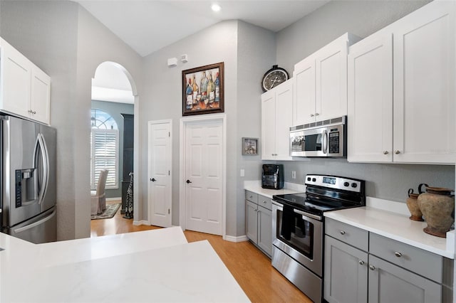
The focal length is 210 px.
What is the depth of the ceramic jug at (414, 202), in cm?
168.6
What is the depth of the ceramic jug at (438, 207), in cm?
135.4
